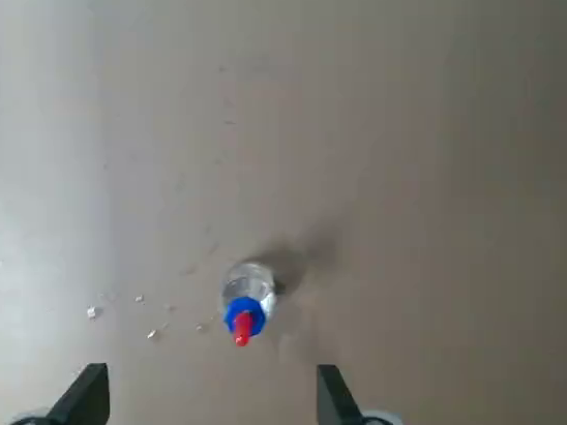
Query: gripper has to go left to reach the dropper bottle at pixel (248, 292)?
Result: No
Query: Please estimate how far the dropper bottle at pixel (248, 292) lies ahead of the gripper tips along its pointing axis. Roughly is fine.
Result: The dropper bottle at pixel (248, 292): 0.21 meters.
